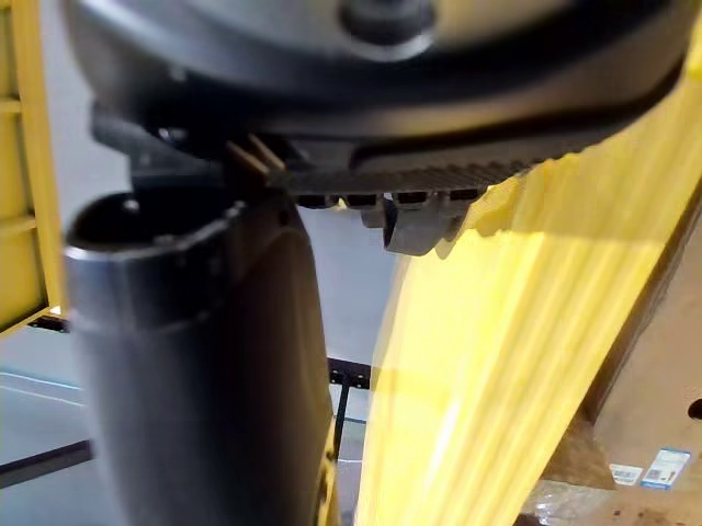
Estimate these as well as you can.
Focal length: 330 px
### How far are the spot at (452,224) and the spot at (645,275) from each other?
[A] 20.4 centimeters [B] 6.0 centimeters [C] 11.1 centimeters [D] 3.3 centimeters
B

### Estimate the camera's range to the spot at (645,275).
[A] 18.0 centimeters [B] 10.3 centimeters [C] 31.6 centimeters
B

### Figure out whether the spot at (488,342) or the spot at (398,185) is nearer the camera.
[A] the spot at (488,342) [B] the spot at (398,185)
B

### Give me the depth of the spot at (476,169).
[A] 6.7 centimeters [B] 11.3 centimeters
A

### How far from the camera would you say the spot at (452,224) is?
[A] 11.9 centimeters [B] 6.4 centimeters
A

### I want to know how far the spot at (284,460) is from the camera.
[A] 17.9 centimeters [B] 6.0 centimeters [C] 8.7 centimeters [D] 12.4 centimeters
B

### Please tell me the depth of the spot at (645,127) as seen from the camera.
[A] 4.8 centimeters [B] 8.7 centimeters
B

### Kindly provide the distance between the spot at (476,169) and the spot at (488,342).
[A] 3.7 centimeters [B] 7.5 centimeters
B

